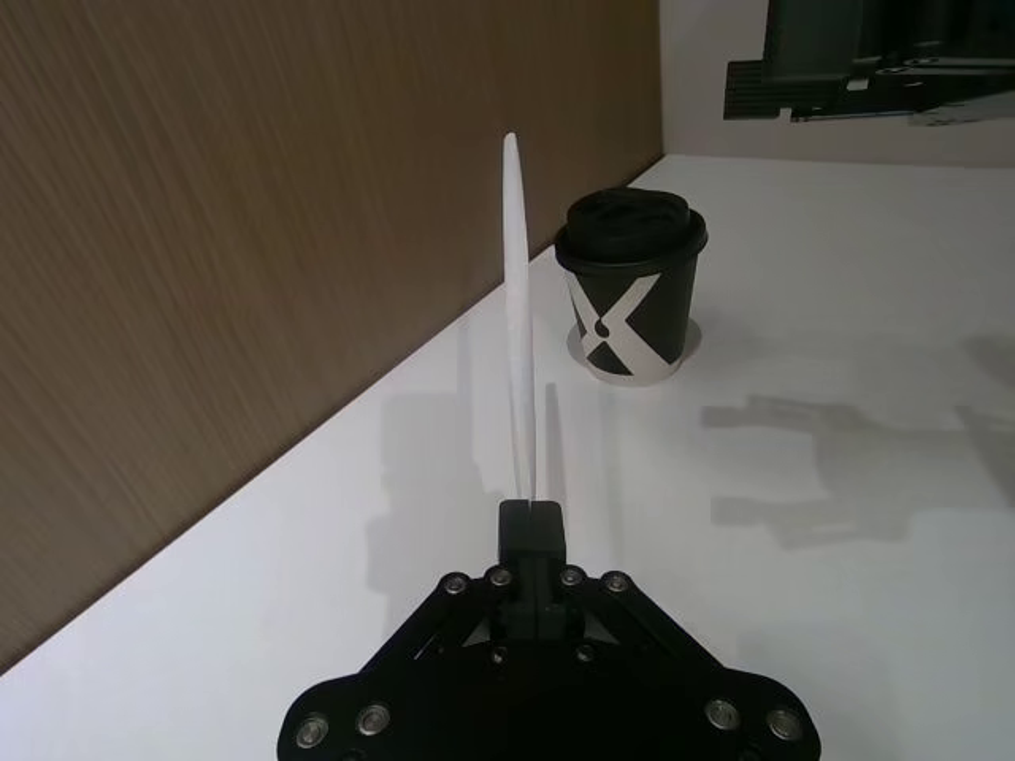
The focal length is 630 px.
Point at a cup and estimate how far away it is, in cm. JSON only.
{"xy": [628, 241], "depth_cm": 34.8}
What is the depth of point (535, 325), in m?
0.497
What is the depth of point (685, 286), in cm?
37.4
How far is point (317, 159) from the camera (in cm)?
38.6
